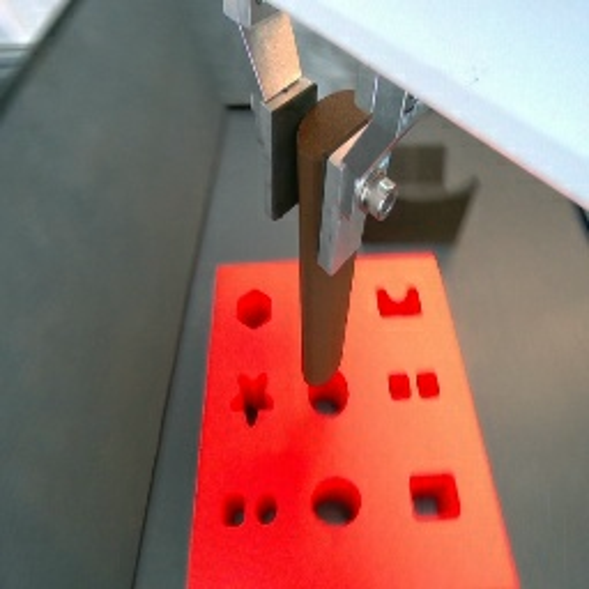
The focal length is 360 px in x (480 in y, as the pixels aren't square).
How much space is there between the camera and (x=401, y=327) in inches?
13.31

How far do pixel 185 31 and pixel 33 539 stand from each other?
540mm

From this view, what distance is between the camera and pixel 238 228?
0.475 m

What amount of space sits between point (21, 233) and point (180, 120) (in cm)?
25.1

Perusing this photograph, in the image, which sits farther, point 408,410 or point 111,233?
point 111,233

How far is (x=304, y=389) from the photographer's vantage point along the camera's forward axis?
314mm

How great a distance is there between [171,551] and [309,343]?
8.15 inches

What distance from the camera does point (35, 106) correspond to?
34.7 cm

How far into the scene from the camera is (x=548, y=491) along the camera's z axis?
31.5 centimetres

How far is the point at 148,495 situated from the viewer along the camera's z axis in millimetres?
324

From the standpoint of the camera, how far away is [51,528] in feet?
0.863

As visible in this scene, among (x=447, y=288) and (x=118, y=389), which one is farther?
(x=447, y=288)

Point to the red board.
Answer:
(472, 415)

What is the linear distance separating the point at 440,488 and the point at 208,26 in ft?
1.932

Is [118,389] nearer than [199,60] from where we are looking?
Yes

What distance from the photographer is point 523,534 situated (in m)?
0.301

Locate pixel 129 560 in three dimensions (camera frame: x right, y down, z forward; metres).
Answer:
(-0.131, 0.164, 0.296)

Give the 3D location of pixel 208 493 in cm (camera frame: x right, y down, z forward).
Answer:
(-6.2, 11.4, 27.8)
